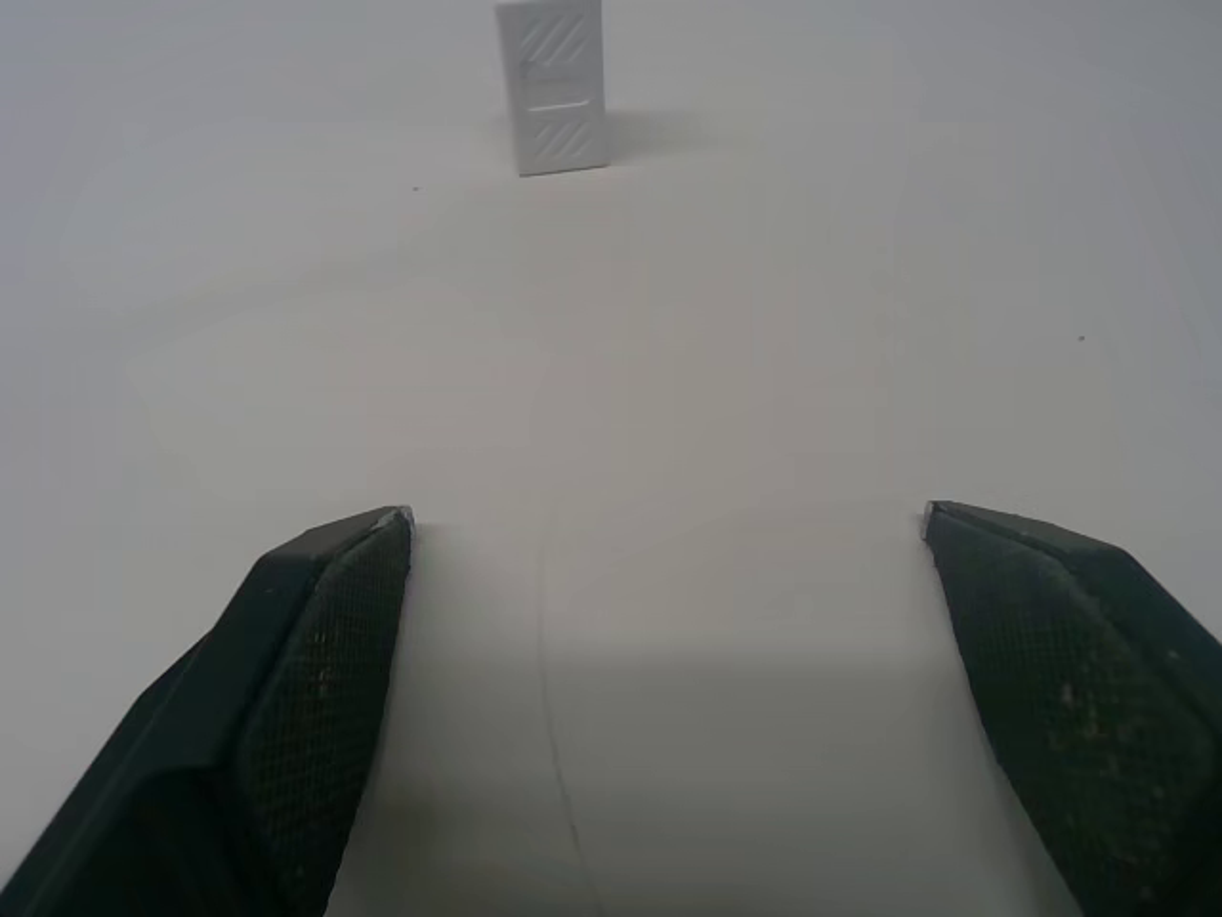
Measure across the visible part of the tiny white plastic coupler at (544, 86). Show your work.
Real span: about 1.9 cm
Edge pixels: (507, 90), (602, 82)
Apparent span = sqrt((602 - 507)^2 + (90 - 82)^2) = 95 px
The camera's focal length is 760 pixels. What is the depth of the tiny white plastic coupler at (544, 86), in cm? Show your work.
Depth = focal length * real span / apparent span = 760 * 1.9 / 95 = 15.2 cm
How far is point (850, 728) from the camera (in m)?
0.087
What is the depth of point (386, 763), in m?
0.087
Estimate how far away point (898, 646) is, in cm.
9.3
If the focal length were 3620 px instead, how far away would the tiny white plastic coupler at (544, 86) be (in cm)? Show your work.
Depth = focal length * real span / apparent span = 3620 * 1.9 / 95 = 72.4 cm
